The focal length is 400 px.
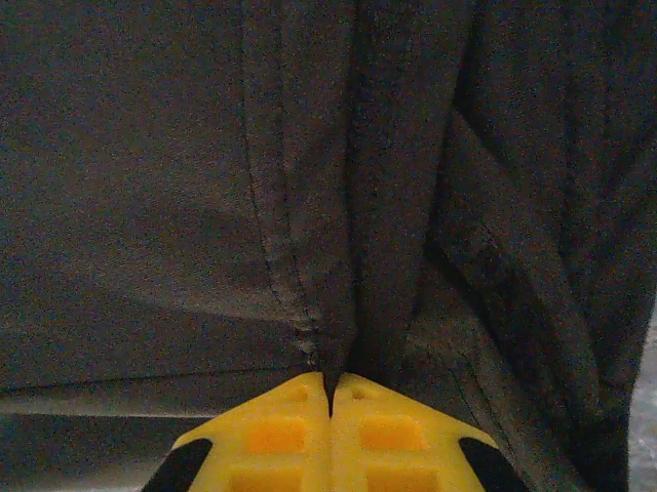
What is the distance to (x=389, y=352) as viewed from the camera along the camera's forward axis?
99mm

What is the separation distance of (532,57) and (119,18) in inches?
3.40

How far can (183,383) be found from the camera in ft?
0.383

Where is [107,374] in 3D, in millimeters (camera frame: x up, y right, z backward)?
(-40, -68, -120)

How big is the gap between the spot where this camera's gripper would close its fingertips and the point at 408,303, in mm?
27

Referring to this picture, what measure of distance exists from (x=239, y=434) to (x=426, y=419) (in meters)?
0.032

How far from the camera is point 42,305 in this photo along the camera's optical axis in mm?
112

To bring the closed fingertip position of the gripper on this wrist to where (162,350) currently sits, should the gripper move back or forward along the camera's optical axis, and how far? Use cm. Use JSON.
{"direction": "forward", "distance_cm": 2.1}

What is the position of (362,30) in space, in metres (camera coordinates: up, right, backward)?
(0.043, 0.006, -0.080)

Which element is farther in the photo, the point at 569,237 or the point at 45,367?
the point at 45,367

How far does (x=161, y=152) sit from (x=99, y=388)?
0.079 metres

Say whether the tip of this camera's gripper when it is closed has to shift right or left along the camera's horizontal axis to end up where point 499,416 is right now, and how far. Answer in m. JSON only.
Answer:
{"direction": "right", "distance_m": 0.041}

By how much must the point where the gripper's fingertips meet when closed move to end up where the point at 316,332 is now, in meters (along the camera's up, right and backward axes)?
(0.012, -0.004, -0.008)

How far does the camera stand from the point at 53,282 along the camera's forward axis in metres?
0.109

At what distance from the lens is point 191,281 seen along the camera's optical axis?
102 millimetres

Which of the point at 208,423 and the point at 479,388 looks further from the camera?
the point at 479,388

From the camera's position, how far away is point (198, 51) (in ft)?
0.280

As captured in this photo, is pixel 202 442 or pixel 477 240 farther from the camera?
pixel 477 240

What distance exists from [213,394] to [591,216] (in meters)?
0.108

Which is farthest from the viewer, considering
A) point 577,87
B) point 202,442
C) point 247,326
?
point 247,326

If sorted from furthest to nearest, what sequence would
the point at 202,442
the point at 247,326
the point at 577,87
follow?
the point at 247,326 → the point at 577,87 → the point at 202,442

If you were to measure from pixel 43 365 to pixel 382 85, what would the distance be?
0.127 meters

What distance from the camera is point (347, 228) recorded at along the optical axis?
93 millimetres

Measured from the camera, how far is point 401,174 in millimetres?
87

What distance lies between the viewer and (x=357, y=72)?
3.27 inches

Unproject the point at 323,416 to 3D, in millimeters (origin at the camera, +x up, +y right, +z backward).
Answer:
(-31, -2, -70)

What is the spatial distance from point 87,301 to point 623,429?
0.141 m
